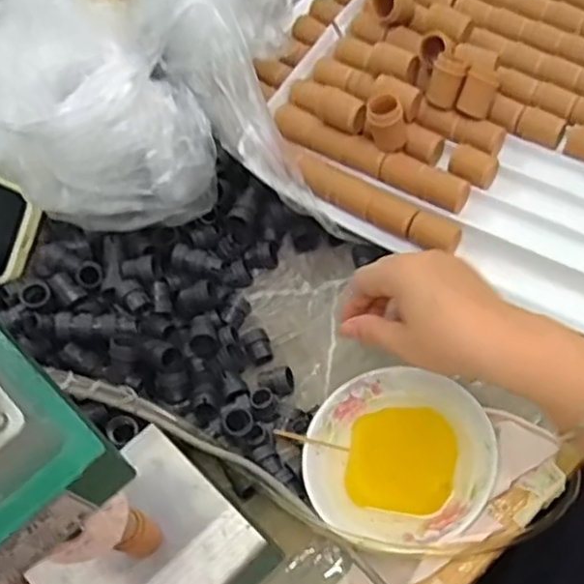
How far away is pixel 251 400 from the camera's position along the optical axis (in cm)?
51.8

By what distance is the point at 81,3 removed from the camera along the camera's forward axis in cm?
50.8

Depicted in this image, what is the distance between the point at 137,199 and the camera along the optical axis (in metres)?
0.51

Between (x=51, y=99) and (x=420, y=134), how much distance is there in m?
0.25

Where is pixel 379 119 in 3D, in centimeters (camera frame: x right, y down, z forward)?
(6.8, -12.5, 52.6)

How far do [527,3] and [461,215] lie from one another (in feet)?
0.73

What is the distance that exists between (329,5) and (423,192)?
0.26 meters

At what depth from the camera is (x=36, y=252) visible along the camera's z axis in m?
0.58

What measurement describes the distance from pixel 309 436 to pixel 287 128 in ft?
0.81

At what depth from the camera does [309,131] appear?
1.857ft

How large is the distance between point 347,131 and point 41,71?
207 millimetres

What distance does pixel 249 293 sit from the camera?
59.7 cm

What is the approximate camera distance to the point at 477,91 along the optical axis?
0.54 metres

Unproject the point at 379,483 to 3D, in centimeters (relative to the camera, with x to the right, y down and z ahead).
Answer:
(6.1, 13.4, 45.9)

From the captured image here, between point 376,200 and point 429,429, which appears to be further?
point 376,200

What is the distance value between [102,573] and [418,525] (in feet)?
0.68

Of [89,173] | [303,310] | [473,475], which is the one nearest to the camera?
[473,475]

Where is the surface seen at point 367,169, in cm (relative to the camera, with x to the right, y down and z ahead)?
(6.2, -9.3, 54.9)

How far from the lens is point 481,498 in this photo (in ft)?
1.41

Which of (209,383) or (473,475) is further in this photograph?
(209,383)

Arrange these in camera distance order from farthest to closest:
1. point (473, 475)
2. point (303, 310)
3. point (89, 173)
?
1. point (303, 310)
2. point (89, 173)
3. point (473, 475)

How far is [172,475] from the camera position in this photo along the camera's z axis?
460 mm
